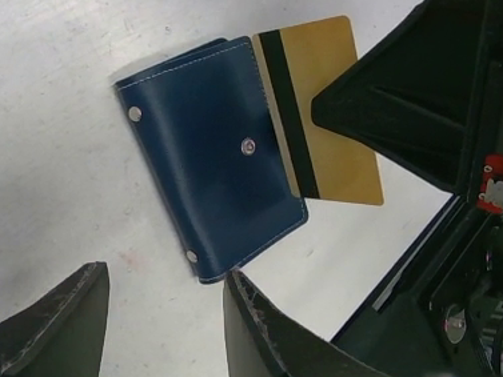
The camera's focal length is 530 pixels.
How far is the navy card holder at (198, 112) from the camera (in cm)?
25.9
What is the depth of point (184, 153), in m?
0.242
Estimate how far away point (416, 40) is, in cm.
17.5
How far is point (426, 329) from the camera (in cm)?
38.0
